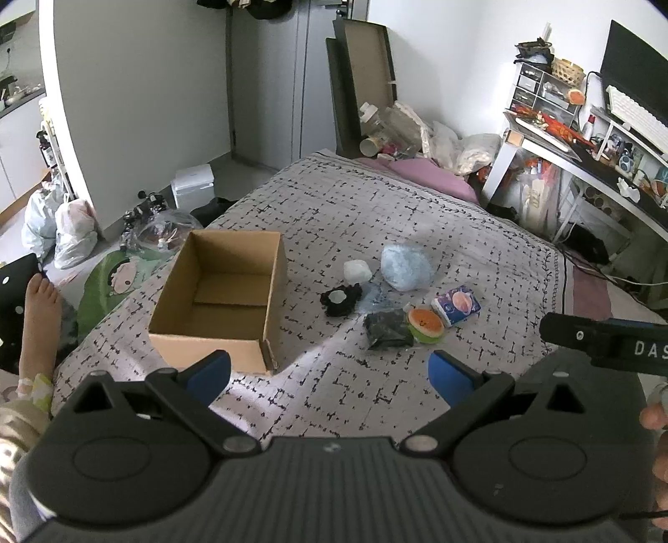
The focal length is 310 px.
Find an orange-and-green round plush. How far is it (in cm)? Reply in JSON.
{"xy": [425, 325], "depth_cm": 41.9}
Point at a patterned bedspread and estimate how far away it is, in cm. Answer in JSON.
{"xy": [337, 211], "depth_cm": 65.0}
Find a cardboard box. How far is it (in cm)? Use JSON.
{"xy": [223, 293], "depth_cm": 48.0}
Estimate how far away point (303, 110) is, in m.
1.310
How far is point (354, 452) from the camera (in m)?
0.057
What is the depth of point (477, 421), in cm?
6.7
